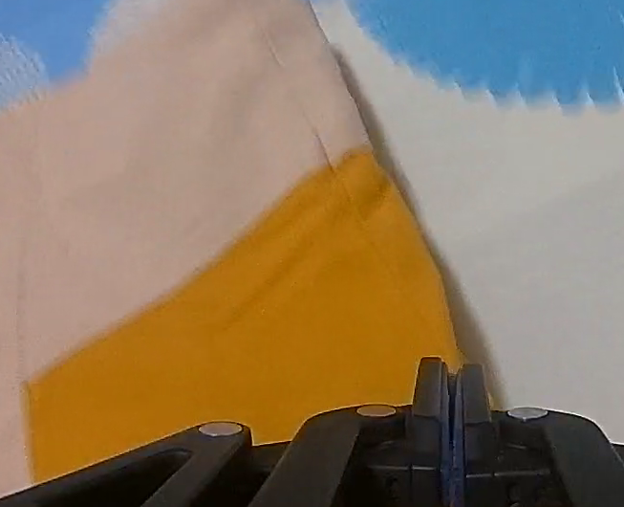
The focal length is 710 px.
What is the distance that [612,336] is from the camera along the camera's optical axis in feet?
0.665

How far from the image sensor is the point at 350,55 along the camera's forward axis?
318 millimetres

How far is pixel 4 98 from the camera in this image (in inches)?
15.25

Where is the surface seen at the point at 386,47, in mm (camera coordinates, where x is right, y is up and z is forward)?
(32, 93, 314)

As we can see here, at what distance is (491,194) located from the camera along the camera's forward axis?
24.8 cm

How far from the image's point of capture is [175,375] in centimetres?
21.9

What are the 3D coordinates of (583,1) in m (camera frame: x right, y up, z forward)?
(0.122, 0.116, 0.298)

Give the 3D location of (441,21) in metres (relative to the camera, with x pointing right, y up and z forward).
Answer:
(0.058, 0.107, 0.315)

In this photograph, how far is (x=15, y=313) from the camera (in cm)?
25.8

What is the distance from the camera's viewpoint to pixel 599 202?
0.232 metres

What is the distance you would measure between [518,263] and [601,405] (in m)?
0.057

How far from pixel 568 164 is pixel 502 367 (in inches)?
3.32

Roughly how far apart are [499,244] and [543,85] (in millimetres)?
80

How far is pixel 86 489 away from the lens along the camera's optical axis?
3.16 inches

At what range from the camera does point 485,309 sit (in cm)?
22.2
